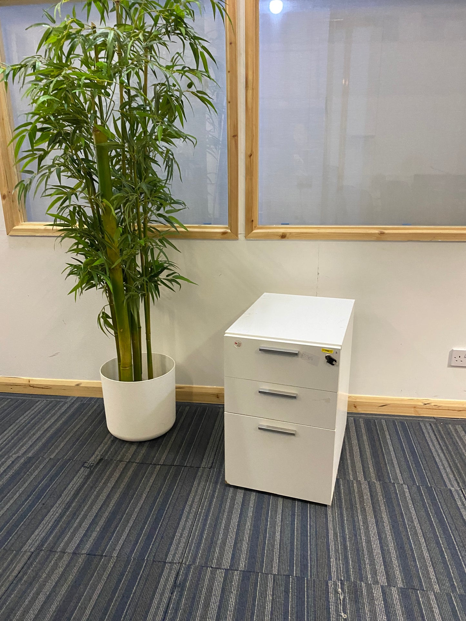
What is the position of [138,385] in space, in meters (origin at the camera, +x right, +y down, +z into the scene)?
(-0.41, 0.33, 2.00)

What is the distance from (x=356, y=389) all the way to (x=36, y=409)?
169 centimetres

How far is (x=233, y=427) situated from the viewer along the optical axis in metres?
1.74

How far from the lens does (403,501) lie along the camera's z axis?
5.67 ft

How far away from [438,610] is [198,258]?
1661 millimetres

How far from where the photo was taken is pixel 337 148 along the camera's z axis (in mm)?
2078

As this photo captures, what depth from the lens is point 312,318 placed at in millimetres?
1815

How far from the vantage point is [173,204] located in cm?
220

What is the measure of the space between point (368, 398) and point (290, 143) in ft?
4.34

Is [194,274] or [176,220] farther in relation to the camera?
[194,274]

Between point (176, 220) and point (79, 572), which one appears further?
point (176, 220)

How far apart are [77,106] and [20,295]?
1.24 metres

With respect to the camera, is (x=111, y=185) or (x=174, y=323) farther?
(x=174, y=323)

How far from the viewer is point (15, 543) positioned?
1544mm

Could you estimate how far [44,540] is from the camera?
1.56 metres

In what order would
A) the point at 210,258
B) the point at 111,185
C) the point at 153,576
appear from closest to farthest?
the point at 153,576 < the point at 111,185 < the point at 210,258

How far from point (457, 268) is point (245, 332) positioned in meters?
1.14

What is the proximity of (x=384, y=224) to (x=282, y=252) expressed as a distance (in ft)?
1.63

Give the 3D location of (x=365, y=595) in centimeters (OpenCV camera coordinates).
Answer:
(39, 84, 134)

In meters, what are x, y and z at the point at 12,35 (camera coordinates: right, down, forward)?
(-1.04, -1.30, 2.14)

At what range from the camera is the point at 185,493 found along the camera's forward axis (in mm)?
1777

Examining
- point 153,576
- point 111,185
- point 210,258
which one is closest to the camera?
point 153,576

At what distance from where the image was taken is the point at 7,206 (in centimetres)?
233
